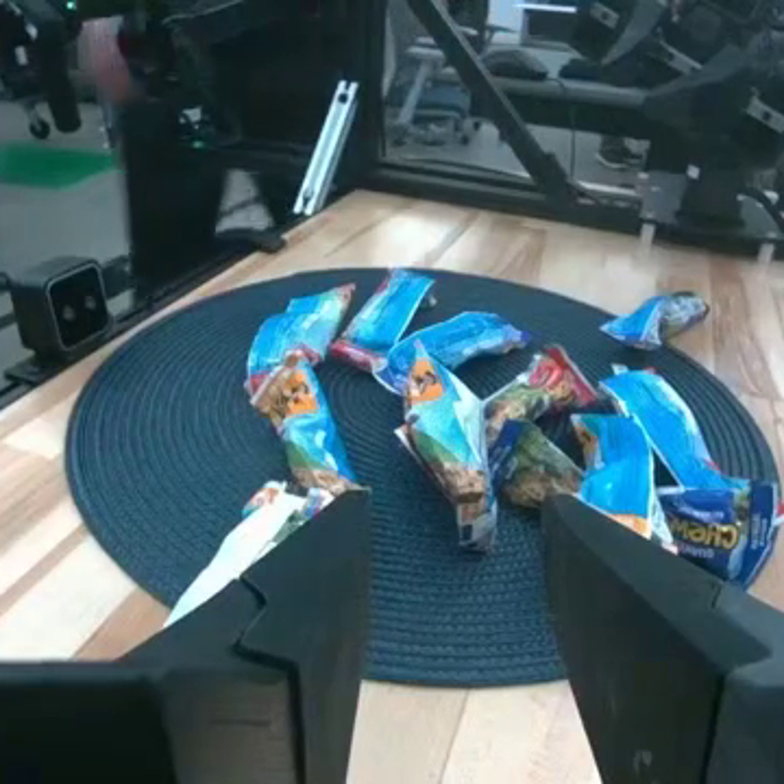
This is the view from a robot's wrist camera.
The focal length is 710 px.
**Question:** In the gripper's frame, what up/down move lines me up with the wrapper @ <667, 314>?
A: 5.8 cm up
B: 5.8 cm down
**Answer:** B

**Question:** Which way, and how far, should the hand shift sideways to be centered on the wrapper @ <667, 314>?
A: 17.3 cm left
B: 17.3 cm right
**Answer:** B

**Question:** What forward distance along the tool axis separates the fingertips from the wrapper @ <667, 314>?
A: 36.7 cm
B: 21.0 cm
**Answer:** A

